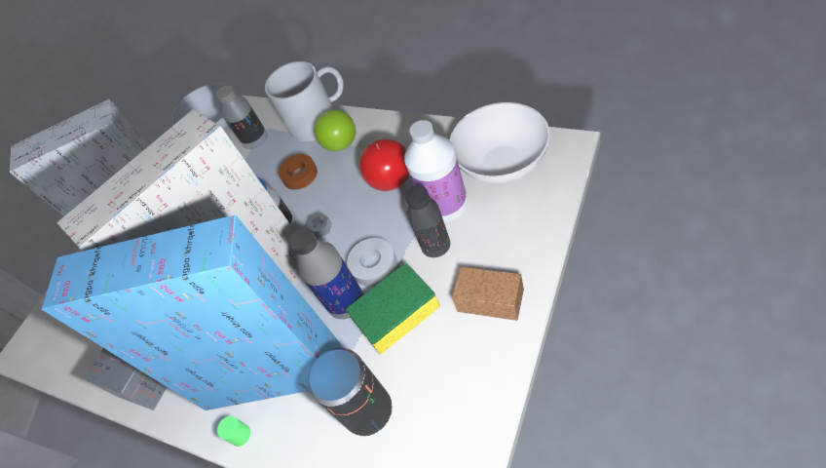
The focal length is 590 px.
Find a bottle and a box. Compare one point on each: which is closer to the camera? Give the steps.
Bottle: at (242, 118), depth ≈ 101.1 cm
Box: at (488, 292), depth ≈ 74.6 cm
Comparison: 74.6 < 101.1
Closer: box
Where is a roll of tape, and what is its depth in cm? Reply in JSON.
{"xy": [366, 253], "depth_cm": 86.1}
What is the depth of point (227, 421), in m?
0.742
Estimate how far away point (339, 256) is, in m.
0.753
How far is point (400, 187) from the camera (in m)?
0.933
